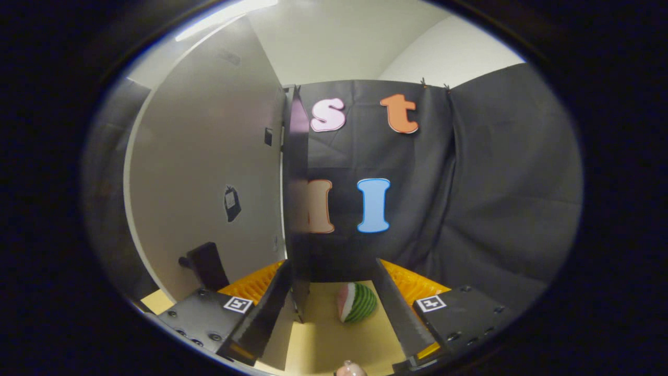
Prompt: Could you estimate how far the point at (461,180) is from the camera in mm?
Response: 669 millimeters

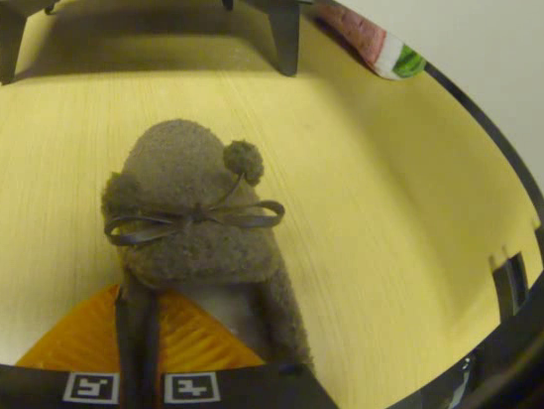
Prompt: Could you estimate how far the point at (102,83) is from the camera in mm?
Response: 264 millimeters

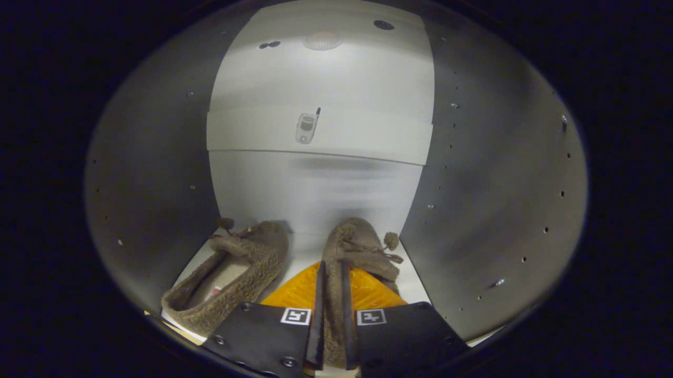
Prompt: Could you estimate how far the point at (390,175) is from the camera in mm?
Response: 246 millimeters

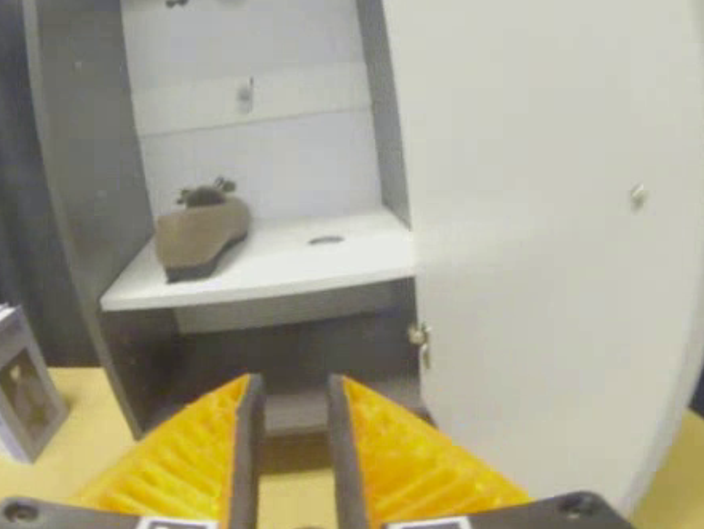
Prompt: Could you estimate how far the point at (197,349) is from the camera in mm?
Response: 736 millimeters

